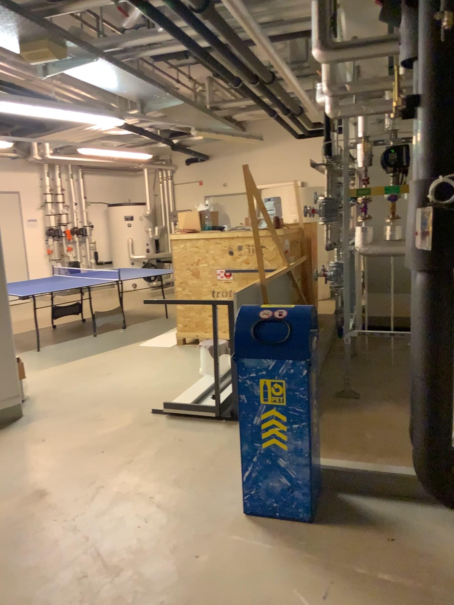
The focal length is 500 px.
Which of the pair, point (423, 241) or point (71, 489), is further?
point (71, 489)

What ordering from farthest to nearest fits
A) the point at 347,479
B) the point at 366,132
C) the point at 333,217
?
the point at 333,217, the point at 366,132, the point at 347,479

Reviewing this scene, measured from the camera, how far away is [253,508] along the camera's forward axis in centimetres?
259

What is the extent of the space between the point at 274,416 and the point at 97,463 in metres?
1.38

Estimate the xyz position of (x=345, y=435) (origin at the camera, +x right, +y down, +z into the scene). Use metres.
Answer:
(0.82, 0.96, 3.44)

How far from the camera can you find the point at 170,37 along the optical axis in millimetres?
4117

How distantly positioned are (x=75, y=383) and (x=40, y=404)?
0.54m

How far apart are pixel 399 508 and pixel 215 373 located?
204cm

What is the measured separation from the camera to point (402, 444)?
3.23 m

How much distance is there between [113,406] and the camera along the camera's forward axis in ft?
13.7

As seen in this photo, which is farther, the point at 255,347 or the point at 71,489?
the point at 71,489

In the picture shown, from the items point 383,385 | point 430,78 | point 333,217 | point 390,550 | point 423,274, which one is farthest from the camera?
point 383,385

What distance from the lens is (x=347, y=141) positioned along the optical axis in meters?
3.73

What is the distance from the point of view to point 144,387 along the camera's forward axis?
15.1ft

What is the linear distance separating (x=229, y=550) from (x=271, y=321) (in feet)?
3.57

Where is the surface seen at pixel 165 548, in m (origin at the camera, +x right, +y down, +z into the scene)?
(-0.29, 1.19, 2.36)

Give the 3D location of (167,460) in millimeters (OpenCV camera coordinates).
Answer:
(-373, 1059, 3209)

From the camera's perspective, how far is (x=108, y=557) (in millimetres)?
2312

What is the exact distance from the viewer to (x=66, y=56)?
13.0 feet

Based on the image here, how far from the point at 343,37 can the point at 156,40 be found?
168 centimetres

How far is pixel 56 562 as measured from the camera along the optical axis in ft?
7.55

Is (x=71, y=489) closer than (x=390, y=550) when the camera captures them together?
No

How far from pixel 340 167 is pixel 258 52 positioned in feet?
3.55
